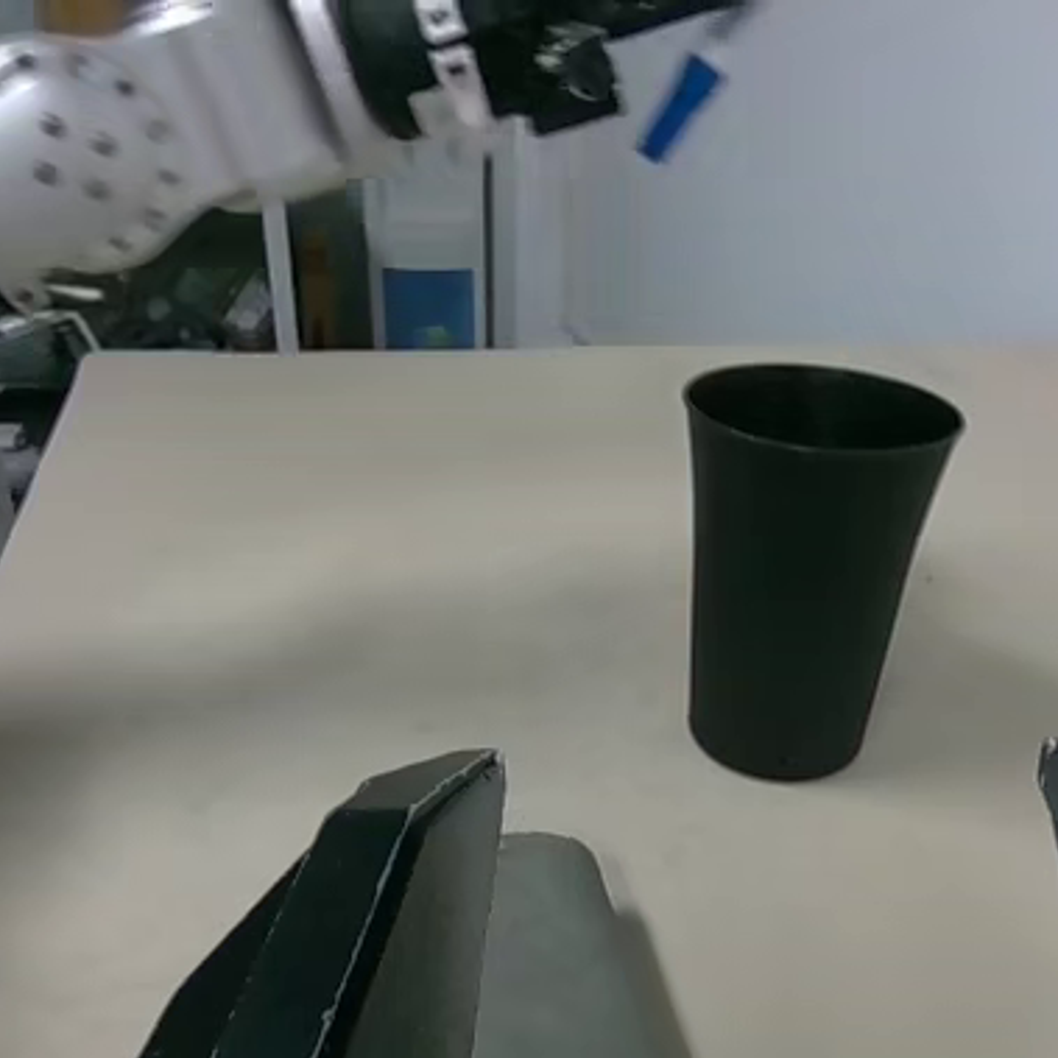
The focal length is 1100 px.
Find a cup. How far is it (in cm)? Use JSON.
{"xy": [819, 570], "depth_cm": 30.6}
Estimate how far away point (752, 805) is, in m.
0.335
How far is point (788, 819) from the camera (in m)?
0.331
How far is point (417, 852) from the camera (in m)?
0.075
